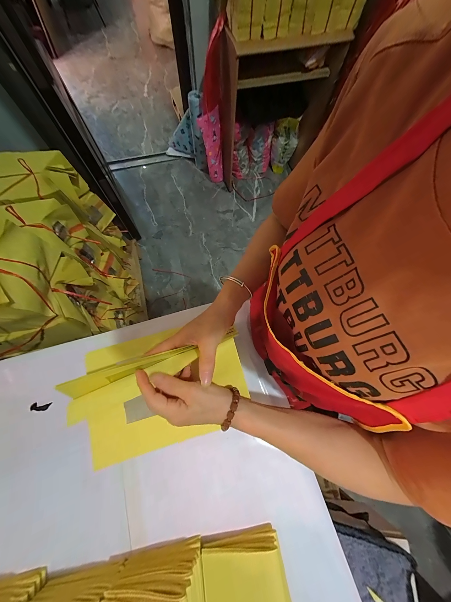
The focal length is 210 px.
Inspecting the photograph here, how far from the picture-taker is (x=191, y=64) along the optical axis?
1.472 m

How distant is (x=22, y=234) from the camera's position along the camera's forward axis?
0.532 meters

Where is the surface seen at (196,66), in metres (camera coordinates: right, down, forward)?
(-0.198, -1.606, 1.425)

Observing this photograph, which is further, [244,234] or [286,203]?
[244,234]

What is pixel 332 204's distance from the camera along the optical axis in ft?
0.599

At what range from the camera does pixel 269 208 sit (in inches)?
66.90

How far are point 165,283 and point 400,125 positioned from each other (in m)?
1.433

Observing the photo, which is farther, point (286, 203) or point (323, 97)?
point (323, 97)

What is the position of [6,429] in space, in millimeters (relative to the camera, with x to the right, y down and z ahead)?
(-394, 230, 373)

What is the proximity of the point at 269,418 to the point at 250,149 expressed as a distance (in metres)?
1.931

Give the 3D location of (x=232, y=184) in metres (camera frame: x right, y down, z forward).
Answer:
(0.057, -1.002, 1.796)

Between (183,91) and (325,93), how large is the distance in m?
1.159

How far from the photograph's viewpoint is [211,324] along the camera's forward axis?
272mm

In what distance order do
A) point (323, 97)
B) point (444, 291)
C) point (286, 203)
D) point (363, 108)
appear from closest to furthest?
point (444, 291) → point (363, 108) → point (286, 203) → point (323, 97)

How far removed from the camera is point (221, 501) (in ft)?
2.031

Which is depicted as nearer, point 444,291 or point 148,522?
point 444,291

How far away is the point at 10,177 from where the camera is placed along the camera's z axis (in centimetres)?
73.4

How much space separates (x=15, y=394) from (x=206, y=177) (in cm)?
191.9

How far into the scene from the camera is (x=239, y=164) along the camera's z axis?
67.56 inches

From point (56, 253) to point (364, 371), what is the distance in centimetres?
79.9

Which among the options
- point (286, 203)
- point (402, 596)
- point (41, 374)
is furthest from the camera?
point (402, 596)

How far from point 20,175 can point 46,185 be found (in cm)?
9.6

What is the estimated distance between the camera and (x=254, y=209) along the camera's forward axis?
171.5 cm
